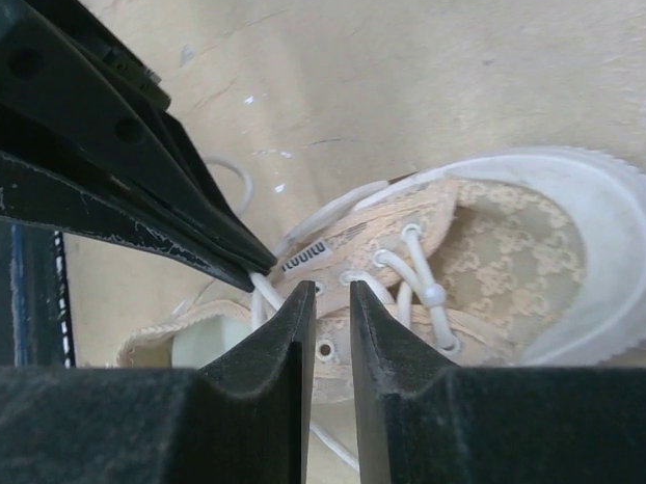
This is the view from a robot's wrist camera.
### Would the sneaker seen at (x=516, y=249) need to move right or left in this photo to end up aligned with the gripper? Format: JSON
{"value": "left"}

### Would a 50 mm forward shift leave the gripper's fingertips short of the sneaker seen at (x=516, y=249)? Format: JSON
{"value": false}

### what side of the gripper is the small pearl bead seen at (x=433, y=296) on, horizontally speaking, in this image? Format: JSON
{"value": "right"}

